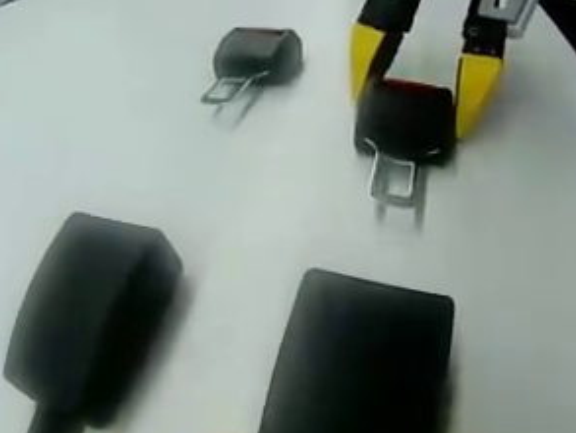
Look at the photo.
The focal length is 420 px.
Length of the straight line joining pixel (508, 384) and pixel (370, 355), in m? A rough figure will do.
0.06
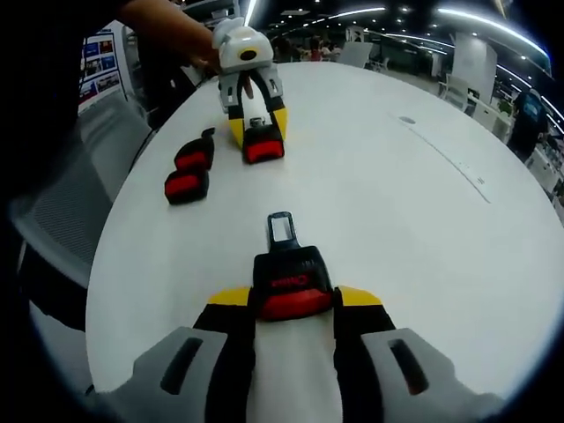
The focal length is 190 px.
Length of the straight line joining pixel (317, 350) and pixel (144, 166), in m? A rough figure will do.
0.39
